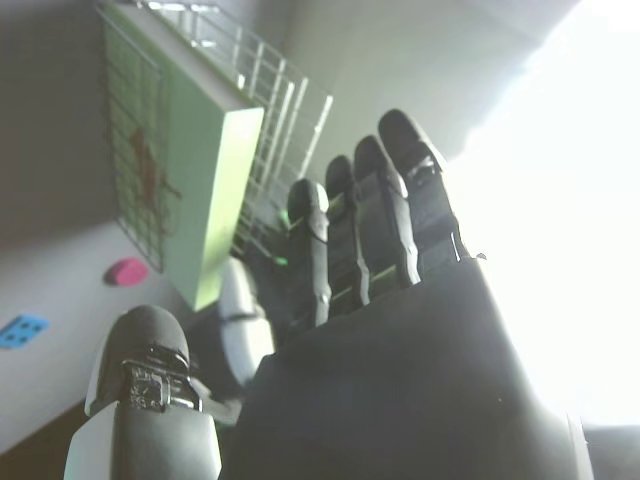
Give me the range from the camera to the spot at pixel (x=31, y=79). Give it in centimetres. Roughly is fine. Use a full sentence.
Seen from the camera, the spot at pixel (x=31, y=79) lies at a depth of 22 centimetres.
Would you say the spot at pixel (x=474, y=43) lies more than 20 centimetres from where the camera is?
yes
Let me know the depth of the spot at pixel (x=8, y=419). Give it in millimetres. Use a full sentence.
From the viewpoint of this photo, the spot at pixel (x=8, y=419) is 477 millimetres away.
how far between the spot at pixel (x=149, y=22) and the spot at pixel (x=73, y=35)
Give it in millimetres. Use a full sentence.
The straight-line distance between the spot at pixel (x=149, y=22) and the spot at pixel (x=73, y=35) is 59 millimetres.
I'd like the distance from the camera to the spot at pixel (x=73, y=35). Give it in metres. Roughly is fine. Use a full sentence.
Relative to the camera, the spot at pixel (x=73, y=35) sits at a depth of 0.22 metres.
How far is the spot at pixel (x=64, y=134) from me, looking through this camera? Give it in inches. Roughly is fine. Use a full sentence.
Along the camera's viewing axis, the spot at pixel (x=64, y=134) is 10 inches out.
